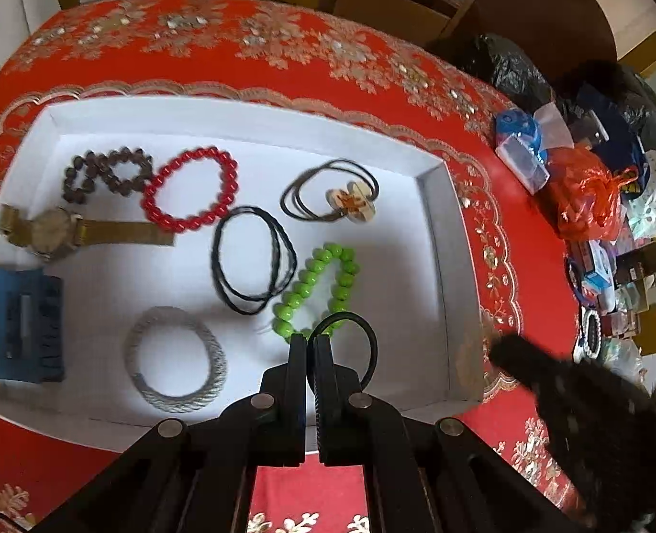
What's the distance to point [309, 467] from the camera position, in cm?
15.5 centimetres

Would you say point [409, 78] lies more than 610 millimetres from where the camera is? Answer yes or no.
No

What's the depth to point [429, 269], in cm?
23.6 centimetres

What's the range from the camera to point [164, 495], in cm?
4.1 centimetres

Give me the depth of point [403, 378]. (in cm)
19.7 centimetres

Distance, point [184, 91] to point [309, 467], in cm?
30.3 centimetres

